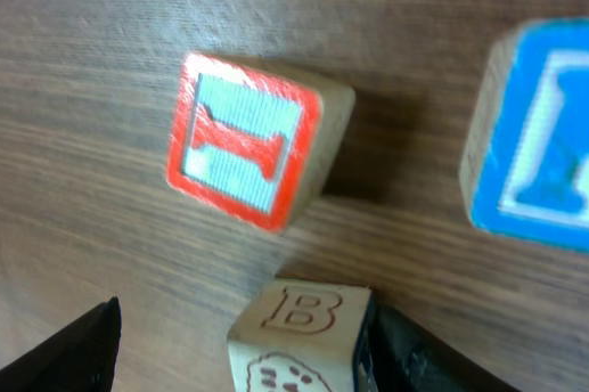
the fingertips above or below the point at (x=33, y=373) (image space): above
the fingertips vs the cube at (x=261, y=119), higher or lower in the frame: lower
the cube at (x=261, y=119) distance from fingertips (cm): 5.4
